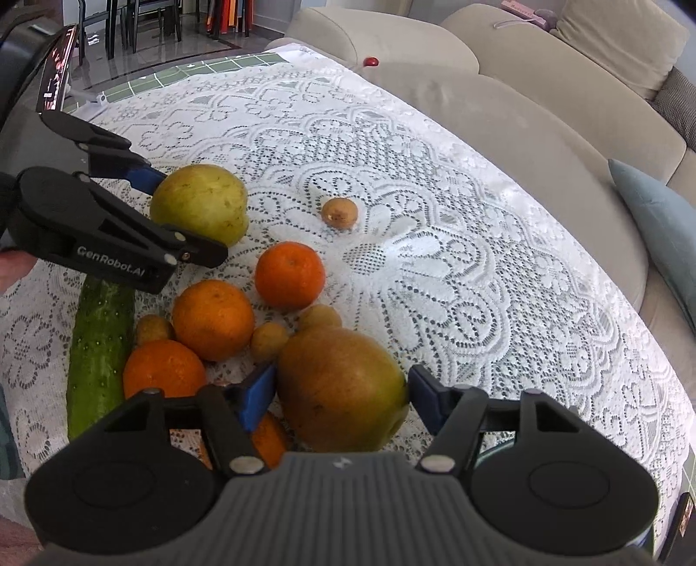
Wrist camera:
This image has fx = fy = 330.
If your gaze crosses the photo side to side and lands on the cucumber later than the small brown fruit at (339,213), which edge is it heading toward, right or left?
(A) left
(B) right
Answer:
(A) left
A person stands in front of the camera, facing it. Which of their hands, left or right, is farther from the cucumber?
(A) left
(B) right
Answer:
(A) left
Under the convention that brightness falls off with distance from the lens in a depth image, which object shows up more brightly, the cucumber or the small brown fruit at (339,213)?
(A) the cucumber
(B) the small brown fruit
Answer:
(A) the cucumber
